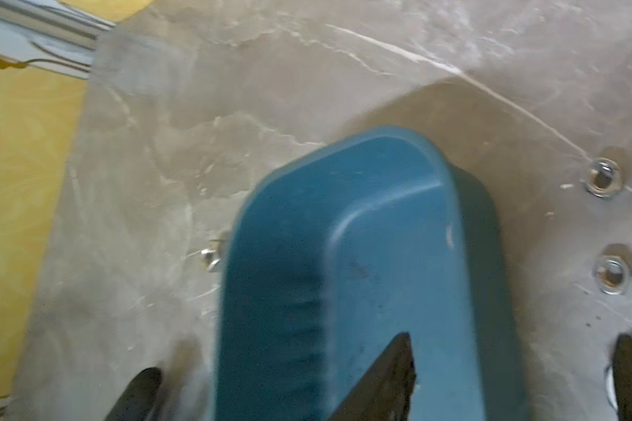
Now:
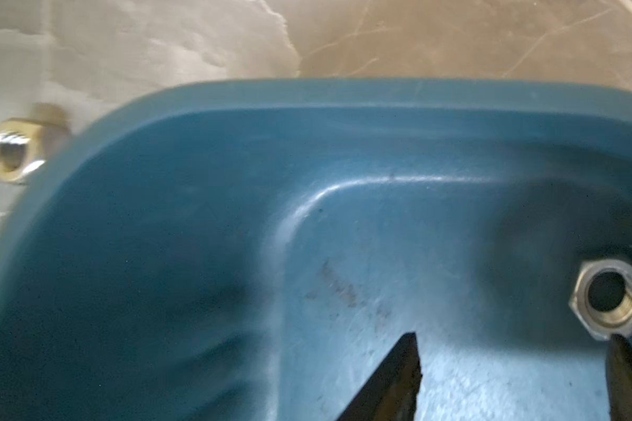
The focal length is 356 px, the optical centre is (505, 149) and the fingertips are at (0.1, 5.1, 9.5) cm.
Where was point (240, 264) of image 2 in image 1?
[314, 265]
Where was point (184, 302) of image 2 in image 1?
[290, 276]
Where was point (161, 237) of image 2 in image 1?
[277, 243]
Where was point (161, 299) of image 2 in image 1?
[280, 272]
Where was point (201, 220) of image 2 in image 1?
[293, 238]
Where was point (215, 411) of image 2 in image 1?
[308, 336]
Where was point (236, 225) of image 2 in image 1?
[310, 244]
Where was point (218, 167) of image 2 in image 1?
[292, 209]
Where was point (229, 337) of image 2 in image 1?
[312, 299]
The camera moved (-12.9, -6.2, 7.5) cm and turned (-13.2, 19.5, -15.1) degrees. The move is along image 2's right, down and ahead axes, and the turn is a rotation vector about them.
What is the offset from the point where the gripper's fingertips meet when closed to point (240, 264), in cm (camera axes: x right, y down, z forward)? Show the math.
Match in image 1: (314, 265)
Lens distortion: small
With the camera's turn undone = (314, 265) rotated by (13.2, -19.5, 15.1) degrees = (105, 115)
Parallax in y = 115 - 264 = -149 px
Pixels from centre = 115 - 149 = -34 px
Depth = (focal length * move down - pixels from centre * move ahead) / parallax = (356 * (-6.2) - (-34) * 7.5) / (-149) = (-2207.2 - (-255)) / (-149) = -1952.2 / (-149) = 13.1 cm
Right of the camera ≈ -9.8 cm
Down from the camera ≈ 4.0 cm
From the fingertips = (right, down, depth) - fingertips = (-9.8, 4.0, 13.1) - (0.1, 5.1, 9.5) = (-9.9, -1.1, 3.6) cm
Between the fingers? no
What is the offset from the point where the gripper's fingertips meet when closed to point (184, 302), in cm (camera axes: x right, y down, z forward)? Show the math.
Match in image 1: (290, 276)
Lens distortion: small
With the camera's turn undone = (290, 276) rotated by (13.2, -19.5, 15.1) degrees = (63, 121)
Parallax in y = 121 - 302 = -181 px
Pixels from centre = 121 - 149 = -28 px
Depth = (focal length * move down - pixels from centre * move ahead) / parallax = (356 * (-6.2) - (-28) * 7.5) / (-181) = (-2207.2 - (-210)) / (-181) = -1997.2 / (-181) = 11.0 cm
Right of the camera ≈ -10.0 cm
Down from the camera ≈ 4.4 cm
From the fingertips = (right, down, depth) - fingertips = (-10.0, 4.4, 11.0) - (0.1, 5.1, 9.5) = (-10.1, -0.7, 1.5) cm
Between the fingers? no
